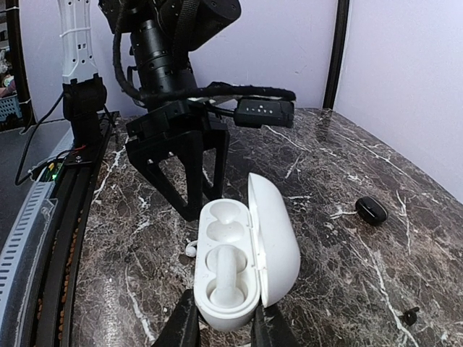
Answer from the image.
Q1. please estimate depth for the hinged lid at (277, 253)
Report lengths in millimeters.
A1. 79 millimeters.

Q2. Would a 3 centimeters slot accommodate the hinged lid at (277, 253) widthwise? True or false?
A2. True.

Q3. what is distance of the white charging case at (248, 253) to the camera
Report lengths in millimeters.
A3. 92 millimeters.

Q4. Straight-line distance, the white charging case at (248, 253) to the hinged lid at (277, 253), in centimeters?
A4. 1.7 centimeters.

